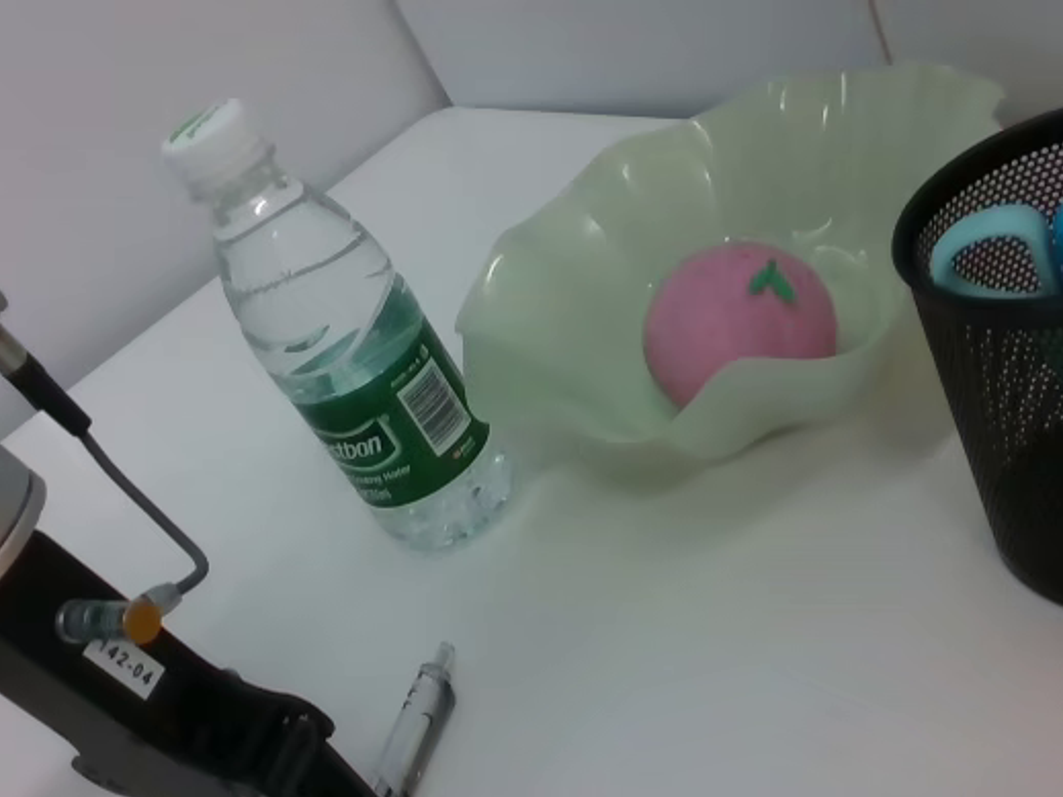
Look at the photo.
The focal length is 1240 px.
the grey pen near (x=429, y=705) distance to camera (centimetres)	40.7
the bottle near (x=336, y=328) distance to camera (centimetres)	42.3
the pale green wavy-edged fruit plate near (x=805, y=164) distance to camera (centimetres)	51.4
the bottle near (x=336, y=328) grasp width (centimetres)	5.8
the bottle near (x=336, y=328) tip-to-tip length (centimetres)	17.8
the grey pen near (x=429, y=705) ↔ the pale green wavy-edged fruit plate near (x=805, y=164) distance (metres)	0.274
